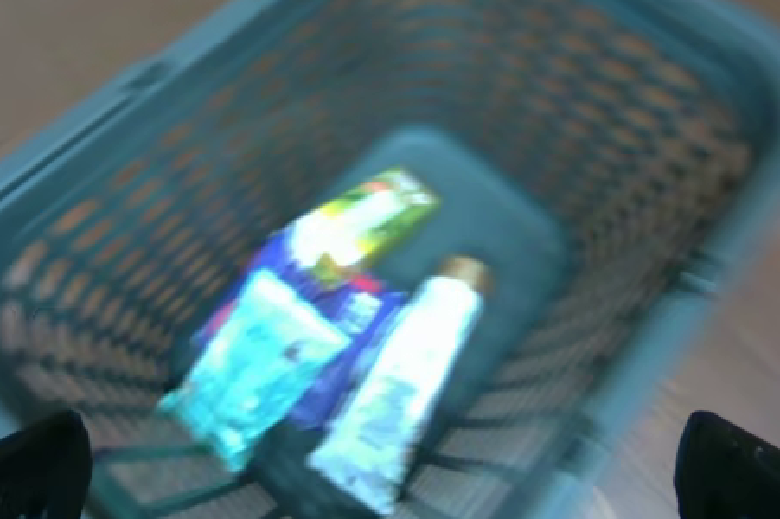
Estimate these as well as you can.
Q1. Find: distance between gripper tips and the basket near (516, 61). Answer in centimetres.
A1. 42.7cm.

